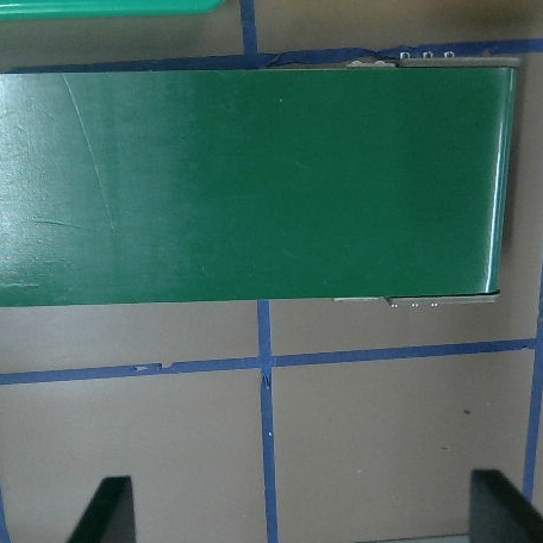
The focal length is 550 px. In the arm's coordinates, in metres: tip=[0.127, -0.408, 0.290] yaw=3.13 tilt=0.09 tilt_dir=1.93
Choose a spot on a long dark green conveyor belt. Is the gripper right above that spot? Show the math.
Long dark green conveyor belt: pixel (36, 189)
Spot straight below the gripper: (260, 284)
Gap right in the image ≈ -0.147 m
Gap up in the image ≈ 0.081 m
Image right, in the arm's axes = (cos(yaw), sin(yaw)) = (cos(3.13), sin(3.13)) = (-1.000, 0.012)
Image up, in the arm's axes = (-sin(yaw), cos(yaw)) = (-0.012, -1.000)
Move = gap right × image right + gap up × image up = -0.147 × (-1.000, 0.012) + 0.081 × (-0.012, -1.000) = (0.146, -0.083) m
New position = tip + move = (0.127, -0.408) + (0.146, -0.083) = (0.273, -0.491) m
Distance to move = √(0.146² + (-0.083)²) = 0.168 m
Lined up (within 0.02 m)? 0.168 ≥ 0.02, so no
